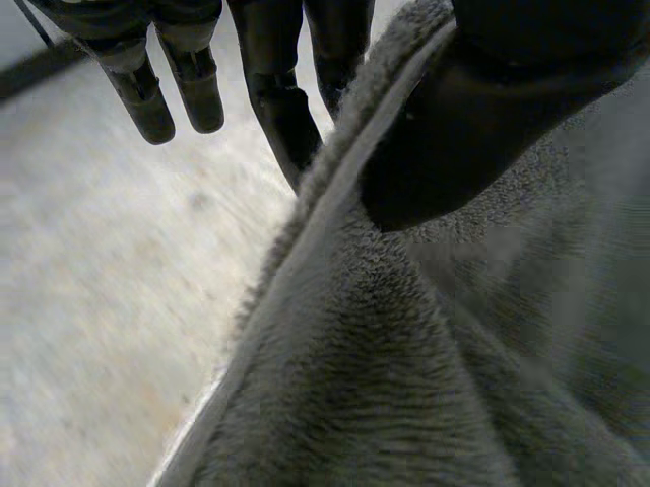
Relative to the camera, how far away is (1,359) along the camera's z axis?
738 millimetres
